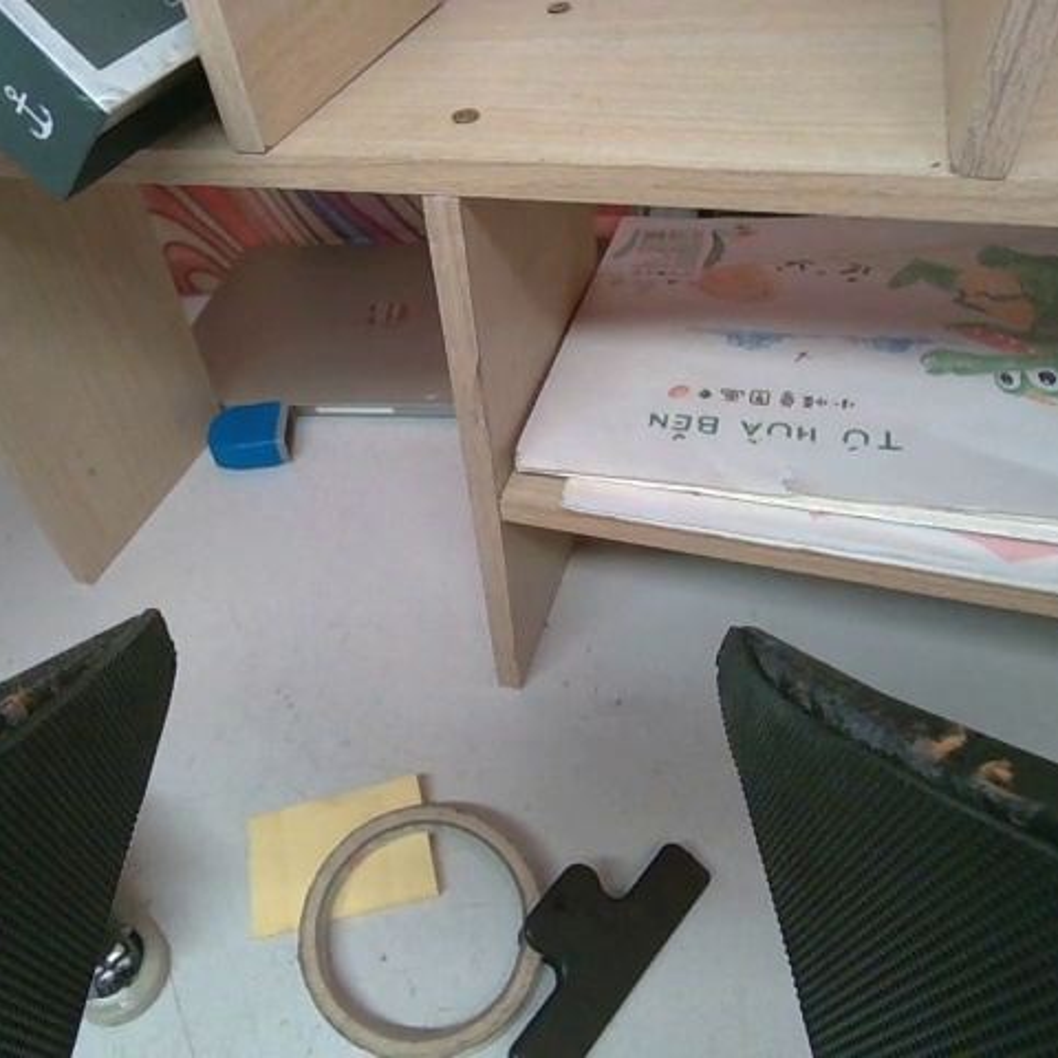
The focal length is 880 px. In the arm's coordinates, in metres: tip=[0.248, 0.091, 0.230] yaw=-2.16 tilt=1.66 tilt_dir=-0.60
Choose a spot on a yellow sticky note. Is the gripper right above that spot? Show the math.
Yellow sticky note: at (292, 838)
Where the gripper would land: (528, 1029)
Gap right in the picture ≈ -0.097 m
Gap up in the picture ≈ 0.076 m
Picture right, in the arm's axes = (cos(yaw), sin(yaw)) = (cos(-2.16), sin(-2.16)) = (-0.556, -0.831)
Picture up, in the arm's axes = (-sin(yaw), cos(yaw)) = (0.831, -0.556)
Move = gap right × picture right + gap up × picture up = -0.097 × (-0.556, -0.831) + 0.076 × (0.831, -0.556) = (0.117, 0.038) m
Goal = tip + move = (0.248, 0.091) + (0.117, 0.038) = (0.365, 0.129) m
Distance to move = √(0.117² + 0.038²) = 0.123 m
Lined up (within 0.02 m)? 0.123 ≥ 0.02, so no
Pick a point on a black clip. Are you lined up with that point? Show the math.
Black clip: at (600, 942)
Where the gripper would land: (528, 1029)
Gap right in the picture ≈ 0.028 m
Gap up in the picture ≈ 0.027 m
Picture right, in the arm's axes = (cos(yaw), sin(yaw)) = (cos(-2.16), sin(-2.16)) = (-0.556, -0.831)
Picture up, in the arm's axes = (-sin(yaw), cos(yaw)) = (0.831, -0.556)
Move = gap right × picture right + gap up × picture up = 0.028 × (-0.556, -0.831) + 0.027 × (0.831, -0.556) = (0.007, -0.038) m
Goal = tip + move = (0.248, 0.091) + (0.007, -0.038) = (0.255, 0.053) m
Distance to move = √(0.007² + (-0.038)²) = 0.039 m
Lined up (within 0.02 m)? 0.039 ≥ 0.02, so no
